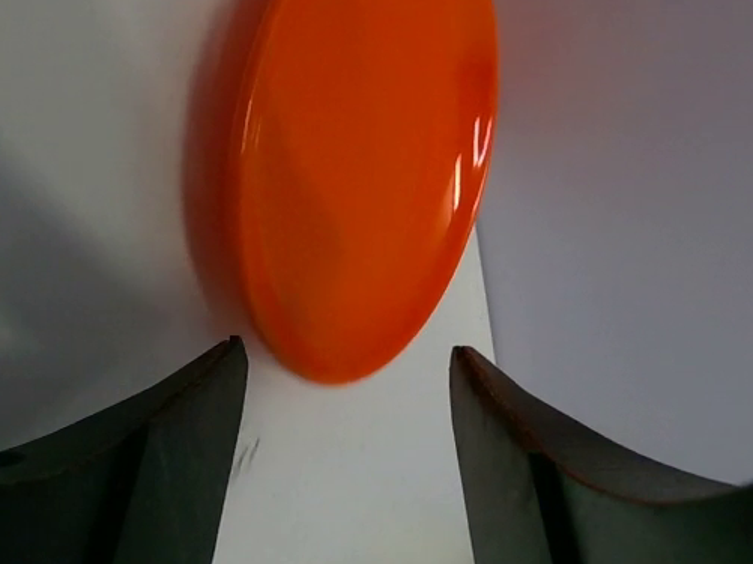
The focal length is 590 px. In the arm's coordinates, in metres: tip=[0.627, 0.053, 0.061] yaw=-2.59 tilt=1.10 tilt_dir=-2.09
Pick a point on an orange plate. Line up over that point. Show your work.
Orange plate: at (359, 161)
Spot straight below the gripper: (265, 328)
Gap right in the image: about 0.050 m
Gap up in the image: about 0.036 m
Image right, in the arm's axes = (cos(yaw), sin(yaw)) = (cos(-2.59), sin(-2.59)) = (-0.852, -0.524)
Image up, in the arm's axes = (-sin(yaw), cos(yaw)) = (0.524, -0.852)
Move = gap right * image right + gap up * image up = 0.050 * (-0.852, -0.524) + 0.036 * (0.524, -0.852) = (-0.024, -0.057) m
Target = tip + move = (0.627, 0.053) + (-0.024, -0.057) = (0.603, -0.004) m
Length of the move = sqrt((-0.024)^2 + (-0.057)^2) = 0.062 m
Lined up to begin with (within 0.02 m)? 0.062 >= 0.02, so no
